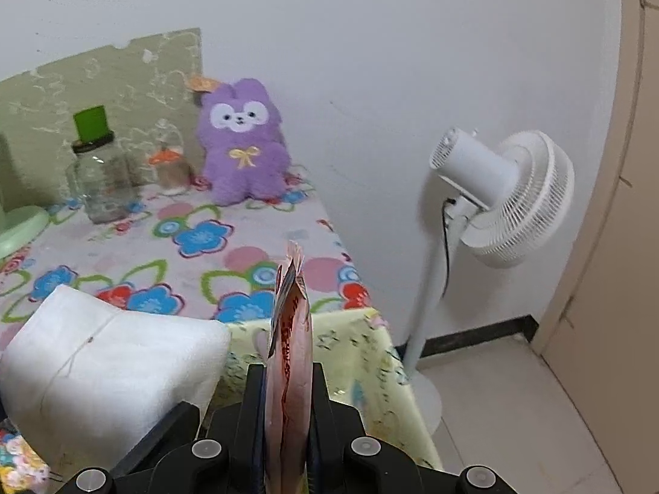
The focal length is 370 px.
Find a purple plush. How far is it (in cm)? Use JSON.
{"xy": [247, 158], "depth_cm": 53.7}
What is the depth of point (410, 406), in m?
0.174
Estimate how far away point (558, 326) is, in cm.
101.4
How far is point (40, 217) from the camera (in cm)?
57.4
